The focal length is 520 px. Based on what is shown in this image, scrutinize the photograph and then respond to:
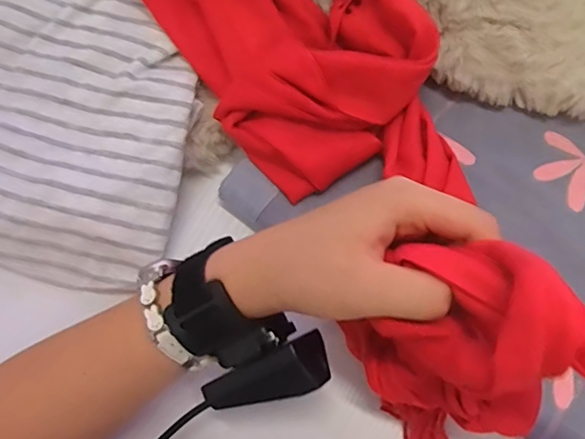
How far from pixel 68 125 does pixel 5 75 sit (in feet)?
0.26

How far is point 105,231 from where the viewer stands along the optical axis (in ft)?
1.22

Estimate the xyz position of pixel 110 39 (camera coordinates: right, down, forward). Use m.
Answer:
(-0.136, -0.137, 0.404)

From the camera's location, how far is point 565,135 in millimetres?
383

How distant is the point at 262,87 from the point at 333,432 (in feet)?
0.81

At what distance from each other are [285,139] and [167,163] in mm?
85

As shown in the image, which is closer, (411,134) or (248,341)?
(248,341)

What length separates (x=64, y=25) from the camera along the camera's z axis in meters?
0.42

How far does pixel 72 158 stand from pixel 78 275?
86 millimetres

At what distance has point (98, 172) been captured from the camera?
0.38 metres

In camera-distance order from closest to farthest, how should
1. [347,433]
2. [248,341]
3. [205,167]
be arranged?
[248,341]
[347,433]
[205,167]

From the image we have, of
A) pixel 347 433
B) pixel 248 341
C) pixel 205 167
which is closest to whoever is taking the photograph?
pixel 248 341

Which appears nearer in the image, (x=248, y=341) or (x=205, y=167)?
(x=248, y=341)

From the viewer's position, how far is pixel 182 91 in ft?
1.27

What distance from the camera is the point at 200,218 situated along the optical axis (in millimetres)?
410

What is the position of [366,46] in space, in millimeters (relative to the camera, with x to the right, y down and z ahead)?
(55, -126, 371)

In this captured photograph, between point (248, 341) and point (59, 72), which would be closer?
point (248, 341)

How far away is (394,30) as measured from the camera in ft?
1.18

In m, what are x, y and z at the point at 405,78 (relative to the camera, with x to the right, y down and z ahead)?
(0.081, -0.101, 0.361)

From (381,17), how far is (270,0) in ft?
0.27

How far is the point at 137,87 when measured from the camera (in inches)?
15.11

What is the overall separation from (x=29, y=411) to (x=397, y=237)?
0.23m

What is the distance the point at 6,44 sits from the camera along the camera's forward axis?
432mm
